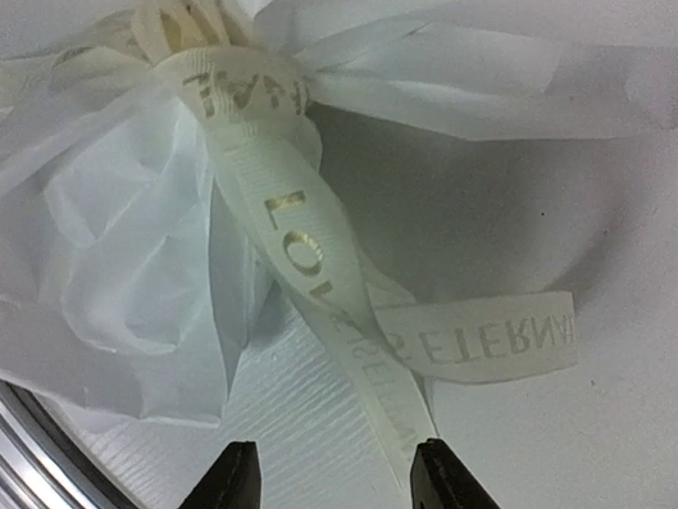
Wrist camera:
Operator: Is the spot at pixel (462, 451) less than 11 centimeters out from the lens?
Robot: no
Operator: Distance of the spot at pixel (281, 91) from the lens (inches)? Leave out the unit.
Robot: 3.7
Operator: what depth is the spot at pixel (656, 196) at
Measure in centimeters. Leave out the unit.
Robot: 14.5
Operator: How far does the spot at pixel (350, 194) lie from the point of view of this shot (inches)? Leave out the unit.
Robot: 6.0
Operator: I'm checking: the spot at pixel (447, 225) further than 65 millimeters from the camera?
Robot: yes
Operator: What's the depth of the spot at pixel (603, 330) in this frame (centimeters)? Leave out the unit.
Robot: 15.8
